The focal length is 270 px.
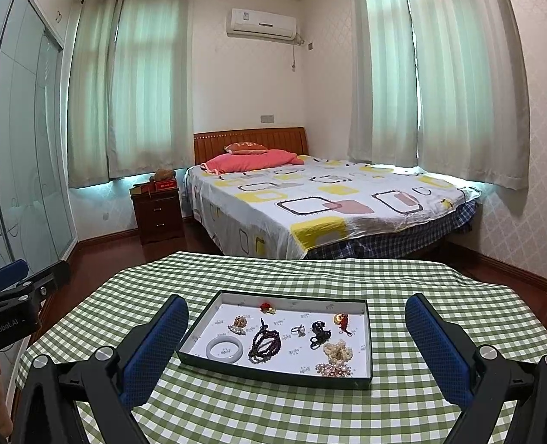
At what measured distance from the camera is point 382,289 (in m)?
0.592

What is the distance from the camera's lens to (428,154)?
1684mm

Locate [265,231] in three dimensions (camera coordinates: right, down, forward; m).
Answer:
(-0.029, 0.037, 1.009)

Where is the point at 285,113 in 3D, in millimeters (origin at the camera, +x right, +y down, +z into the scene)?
(133, -1325, 3059)

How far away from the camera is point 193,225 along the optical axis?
2.699 metres

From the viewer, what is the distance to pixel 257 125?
2.950 m

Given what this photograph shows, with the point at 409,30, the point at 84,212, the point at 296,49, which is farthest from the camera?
the point at 296,49

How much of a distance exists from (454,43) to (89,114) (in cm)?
312.7

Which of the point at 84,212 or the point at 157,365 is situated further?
the point at 84,212

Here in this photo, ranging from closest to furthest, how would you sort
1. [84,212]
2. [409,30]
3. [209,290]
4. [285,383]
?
[285,383] < [209,290] < [409,30] < [84,212]

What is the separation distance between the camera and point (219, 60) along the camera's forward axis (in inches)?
100.46

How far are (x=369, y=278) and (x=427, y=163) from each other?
1474mm

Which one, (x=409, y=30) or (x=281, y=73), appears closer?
(x=409, y=30)

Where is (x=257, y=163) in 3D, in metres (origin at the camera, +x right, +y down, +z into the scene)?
(-0.153, -0.537, 2.422)

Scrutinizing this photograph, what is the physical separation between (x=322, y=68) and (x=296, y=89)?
490 millimetres

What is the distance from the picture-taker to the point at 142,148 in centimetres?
235.1

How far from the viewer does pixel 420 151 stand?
1.770 meters

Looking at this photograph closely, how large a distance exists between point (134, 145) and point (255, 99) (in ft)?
4.748

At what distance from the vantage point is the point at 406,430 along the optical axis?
0.248 m

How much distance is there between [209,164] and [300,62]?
1.811 m

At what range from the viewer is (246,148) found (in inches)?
100.24

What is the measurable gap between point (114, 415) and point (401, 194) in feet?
4.829

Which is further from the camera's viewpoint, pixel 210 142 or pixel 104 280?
pixel 210 142
